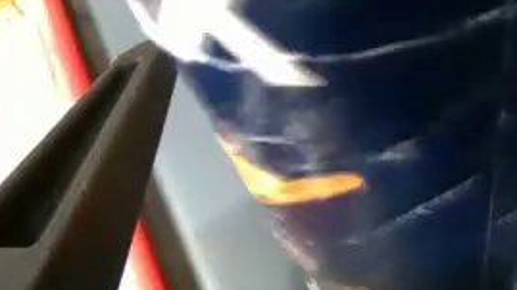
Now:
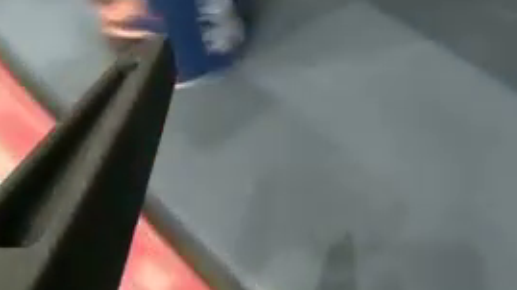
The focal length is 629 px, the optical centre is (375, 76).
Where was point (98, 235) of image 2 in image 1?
on the gripper
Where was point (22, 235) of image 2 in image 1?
on the gripper
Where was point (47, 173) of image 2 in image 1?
on the gripper
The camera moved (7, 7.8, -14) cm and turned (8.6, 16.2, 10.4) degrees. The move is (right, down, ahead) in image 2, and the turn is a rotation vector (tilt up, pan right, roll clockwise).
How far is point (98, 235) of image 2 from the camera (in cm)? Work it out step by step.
Match in image 1: it moves with the camera, so can't triangulate
Estimated depth ≈ 8.8 cm
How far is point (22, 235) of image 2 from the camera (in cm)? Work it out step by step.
Match in image 1: it moves with the camera, so can't triangulate
Estimated depth ≈ 8.1 cm
